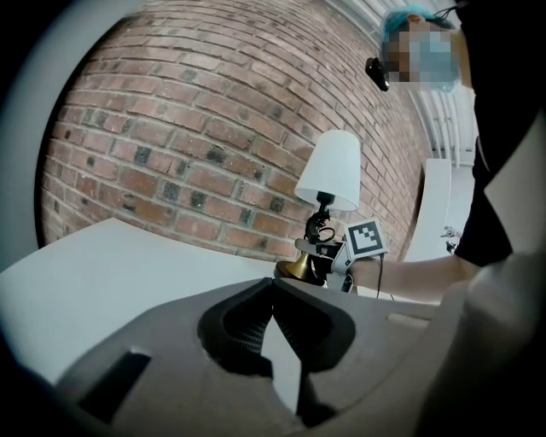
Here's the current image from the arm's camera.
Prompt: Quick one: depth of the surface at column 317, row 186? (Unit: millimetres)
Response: 243 mm

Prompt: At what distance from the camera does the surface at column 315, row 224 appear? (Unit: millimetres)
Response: 290 mm

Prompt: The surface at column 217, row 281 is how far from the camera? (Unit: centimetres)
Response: 21.6 cm

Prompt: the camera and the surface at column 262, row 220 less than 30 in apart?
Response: yes

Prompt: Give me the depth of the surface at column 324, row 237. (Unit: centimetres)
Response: 44.3 cm

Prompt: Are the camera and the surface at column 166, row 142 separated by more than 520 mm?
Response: no

